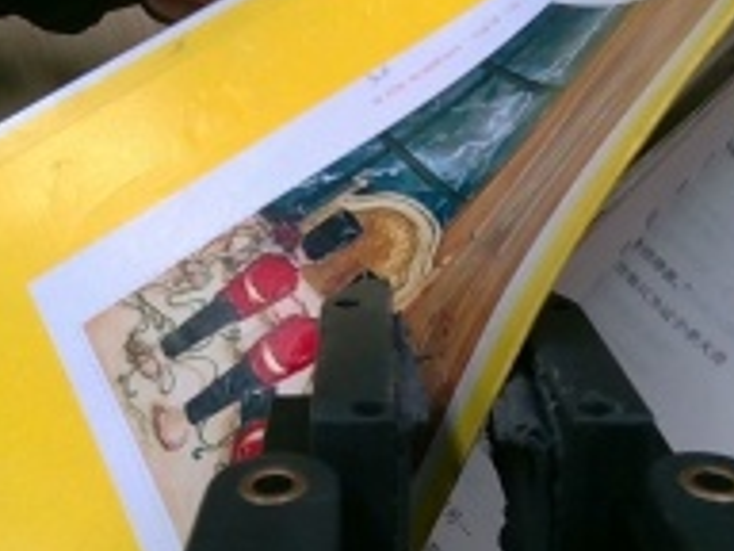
Report the depth value at the spot at x=456, y=212. (Unit: cm) 13.0 centimeters.
Report the depth value at the spot at x=686, y=338. (Unit: cm) 16.9 centimeters.
Report the depth value at the spot at x=709, y=277. (Unit: cm) 17.4 centimeters.
Report the depth value at the spot at x=193, y=93. (Unit: cm) 14.7 centimeters.
Report the depth value at the spot at x=418, y=132. (Unit: cm) 15.1 centimeters.
Report the depth value at the spot at x=296, y=503. (Unit: cm) 6.7 centimeters.
What is the distance between the camera and the spot at x=372, y=319? (Unit: cm) 9.6 centimeters.
